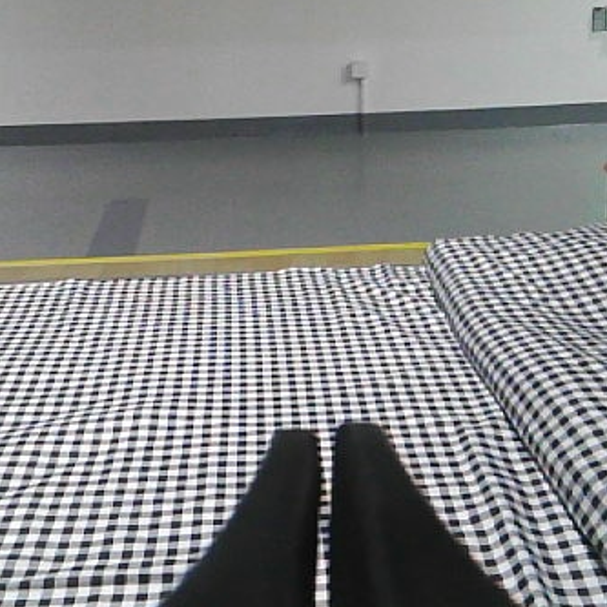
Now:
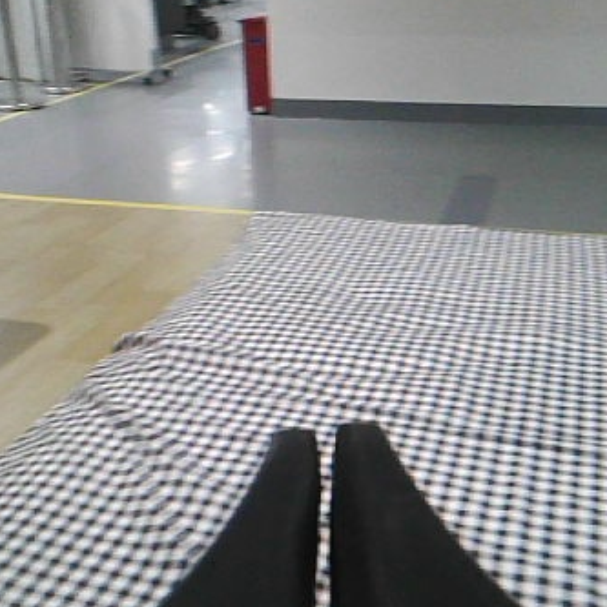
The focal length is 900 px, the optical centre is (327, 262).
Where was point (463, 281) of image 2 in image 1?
[61, 355]
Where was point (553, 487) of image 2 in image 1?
out of view
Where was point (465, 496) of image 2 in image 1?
out of view
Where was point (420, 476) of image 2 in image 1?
out of view
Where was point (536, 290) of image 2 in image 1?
[145, 354]
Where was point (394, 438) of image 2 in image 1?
out of view
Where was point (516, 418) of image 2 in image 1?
[100, 540]
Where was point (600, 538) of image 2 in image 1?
out of view
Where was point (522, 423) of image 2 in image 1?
[106, 547]
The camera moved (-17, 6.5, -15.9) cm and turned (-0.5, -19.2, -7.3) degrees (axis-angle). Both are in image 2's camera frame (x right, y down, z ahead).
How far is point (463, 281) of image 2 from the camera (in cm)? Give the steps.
In image 1: (61, 355)
Lens distortion: small
Corrected for the turn = (61, 355) rotated by (0.5, 19.2, 7.3) degrees = (361, 329)
Parallax in x = 361 - 463 = -102 px
Pixels from centre = 361 - 327 = 34 px
Depth = (focal length * move right - pixels from centre * move ahead) / parallax = (900 * (-17) - 34 * (-15.9)) / (-102) = (-15300 - (-540.6)) / (-102) = -14759.4 / (-102) = 144.7 cm
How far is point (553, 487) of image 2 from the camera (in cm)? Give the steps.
In image 1: out of view, so can't triangulate
Estimated depth ~ 91.9 cm
